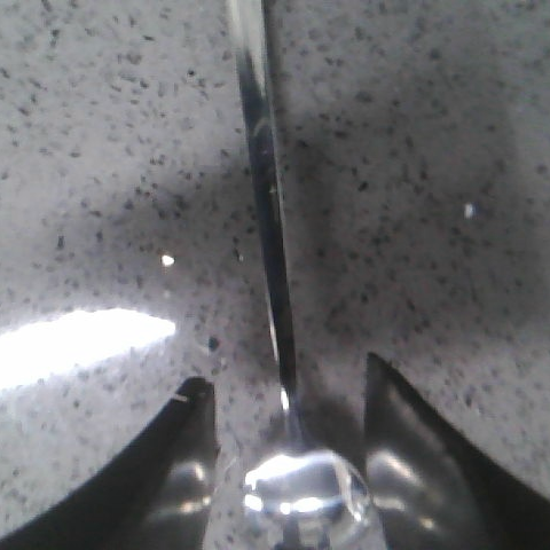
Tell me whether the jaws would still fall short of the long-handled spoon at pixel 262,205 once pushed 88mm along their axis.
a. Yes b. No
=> b. No
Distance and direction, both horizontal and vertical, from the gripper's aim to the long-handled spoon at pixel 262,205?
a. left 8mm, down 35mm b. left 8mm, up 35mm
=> b. left 8mm, up 35mm
